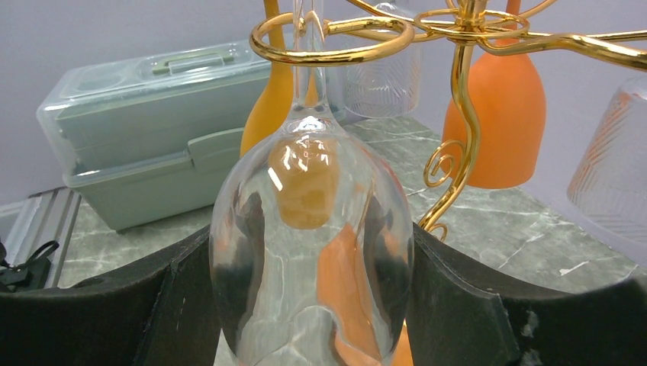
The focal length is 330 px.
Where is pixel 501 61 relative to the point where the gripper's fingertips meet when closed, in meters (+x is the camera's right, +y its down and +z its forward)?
(0.135, -0.109, 0.097)

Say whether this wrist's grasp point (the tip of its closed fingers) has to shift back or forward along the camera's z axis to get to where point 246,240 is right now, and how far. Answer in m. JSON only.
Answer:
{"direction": "back", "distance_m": 0.060}

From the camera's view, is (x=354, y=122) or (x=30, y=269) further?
(x=354, y=122)

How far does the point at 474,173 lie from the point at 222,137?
349 millimetres

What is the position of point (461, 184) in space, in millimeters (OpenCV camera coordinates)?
(99, 3, 247)

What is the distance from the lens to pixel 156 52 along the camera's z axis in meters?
0.576

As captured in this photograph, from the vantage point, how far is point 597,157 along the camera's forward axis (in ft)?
0.593

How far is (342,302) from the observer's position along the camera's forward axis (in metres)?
0.088

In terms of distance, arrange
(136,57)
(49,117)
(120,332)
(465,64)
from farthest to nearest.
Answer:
(136,57) > (49,117) > (465,64) > (120,332)

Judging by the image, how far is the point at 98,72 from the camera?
19.74 inches

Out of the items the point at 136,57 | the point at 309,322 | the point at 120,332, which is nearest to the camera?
the point at 120,332

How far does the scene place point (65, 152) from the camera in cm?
44.0

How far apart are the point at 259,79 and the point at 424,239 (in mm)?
437

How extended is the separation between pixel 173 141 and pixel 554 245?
557 millimetres

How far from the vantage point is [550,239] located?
0.464m

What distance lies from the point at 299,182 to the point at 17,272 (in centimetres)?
56.7

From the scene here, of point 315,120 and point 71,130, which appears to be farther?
point 71,130

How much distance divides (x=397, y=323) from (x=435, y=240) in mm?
30

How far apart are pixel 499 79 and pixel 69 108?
49.2 centimetres

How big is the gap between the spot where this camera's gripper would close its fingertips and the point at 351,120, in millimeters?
658

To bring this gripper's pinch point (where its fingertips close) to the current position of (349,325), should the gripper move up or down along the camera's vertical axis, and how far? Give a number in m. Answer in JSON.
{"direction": "down", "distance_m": 0.020}

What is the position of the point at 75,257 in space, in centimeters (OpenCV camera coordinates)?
(-37.9, 11.3, 48.9)

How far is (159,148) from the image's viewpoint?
18.71 inches

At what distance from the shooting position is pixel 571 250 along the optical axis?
17.53 inches

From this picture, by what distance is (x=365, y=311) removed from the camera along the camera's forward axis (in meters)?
0.090

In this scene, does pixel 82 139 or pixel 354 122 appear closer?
pixel 82 139

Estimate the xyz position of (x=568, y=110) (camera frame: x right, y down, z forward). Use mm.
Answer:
(334, -100, 458)
